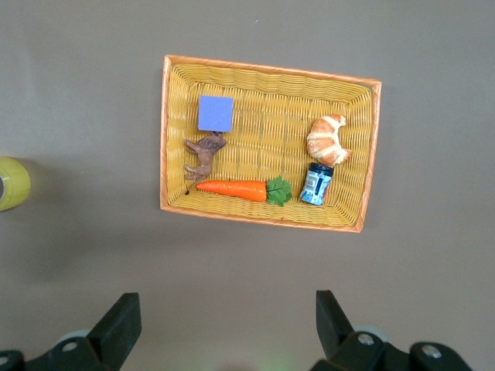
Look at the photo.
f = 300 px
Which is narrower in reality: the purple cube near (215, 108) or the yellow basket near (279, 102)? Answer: The purple cube.
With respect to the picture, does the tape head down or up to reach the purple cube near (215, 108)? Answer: Up.
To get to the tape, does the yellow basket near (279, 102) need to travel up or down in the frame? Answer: Down.
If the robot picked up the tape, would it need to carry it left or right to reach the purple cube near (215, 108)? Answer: Right.
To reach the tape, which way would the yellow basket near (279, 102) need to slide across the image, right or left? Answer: Left.
